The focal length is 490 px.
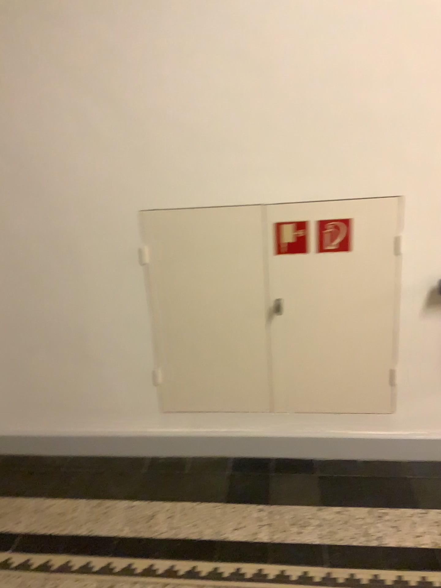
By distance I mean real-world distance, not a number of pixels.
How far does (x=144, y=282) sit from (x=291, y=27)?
118 centimetres

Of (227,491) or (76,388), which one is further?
(76,388)

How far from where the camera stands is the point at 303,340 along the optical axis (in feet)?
7.24

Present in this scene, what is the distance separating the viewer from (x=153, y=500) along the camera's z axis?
2.13 meters

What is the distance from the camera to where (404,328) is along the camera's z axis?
2162mm

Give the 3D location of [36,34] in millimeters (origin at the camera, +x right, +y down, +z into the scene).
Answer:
(-720, -997, 1934)

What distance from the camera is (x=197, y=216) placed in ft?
6.86

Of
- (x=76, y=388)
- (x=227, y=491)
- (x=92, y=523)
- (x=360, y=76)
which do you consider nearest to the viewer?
(x=360, y=76)

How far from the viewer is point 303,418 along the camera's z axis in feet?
7.61

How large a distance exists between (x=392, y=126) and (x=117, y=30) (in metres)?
1.14

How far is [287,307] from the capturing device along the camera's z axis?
217 cm

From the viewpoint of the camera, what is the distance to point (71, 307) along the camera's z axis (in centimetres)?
225

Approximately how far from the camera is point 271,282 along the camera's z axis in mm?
2143

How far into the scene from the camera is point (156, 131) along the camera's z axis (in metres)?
2.01

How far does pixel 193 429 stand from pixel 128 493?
41 centimetres

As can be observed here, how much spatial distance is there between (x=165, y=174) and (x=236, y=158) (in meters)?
0.30

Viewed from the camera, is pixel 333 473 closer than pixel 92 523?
No

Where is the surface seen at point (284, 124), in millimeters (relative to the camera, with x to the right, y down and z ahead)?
(260, -652, 1960)

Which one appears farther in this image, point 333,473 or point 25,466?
point 25,466

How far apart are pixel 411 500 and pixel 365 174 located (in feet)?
4.49

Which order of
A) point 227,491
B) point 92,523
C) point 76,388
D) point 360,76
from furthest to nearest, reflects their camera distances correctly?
point 76,388
point 227,491
point 92,523
point 360,76

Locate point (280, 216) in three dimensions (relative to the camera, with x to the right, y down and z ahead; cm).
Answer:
(26, -30, 207)

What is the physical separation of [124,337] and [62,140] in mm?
901
